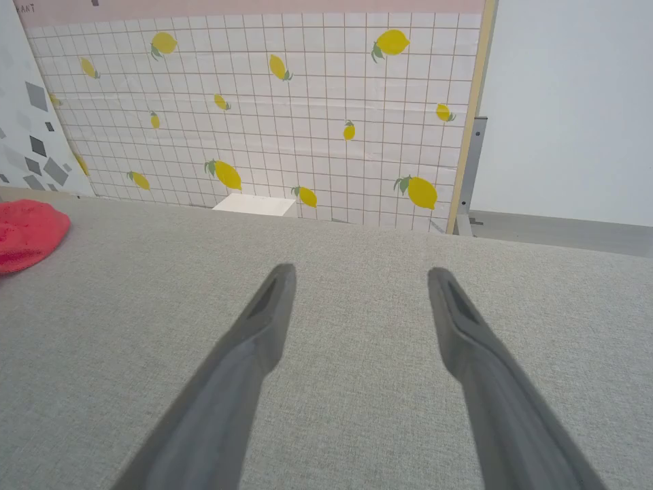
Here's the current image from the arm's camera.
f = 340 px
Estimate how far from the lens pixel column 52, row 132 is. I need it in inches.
46.8 inches.

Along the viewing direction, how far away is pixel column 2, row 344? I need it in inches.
11.9 inches.

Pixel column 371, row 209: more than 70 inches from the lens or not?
No.

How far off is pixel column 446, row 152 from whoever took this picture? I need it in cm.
83.7 centimeters.

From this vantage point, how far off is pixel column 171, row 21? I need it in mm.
861 millimeters.

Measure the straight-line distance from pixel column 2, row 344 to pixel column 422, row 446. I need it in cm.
35.9 centimeters.

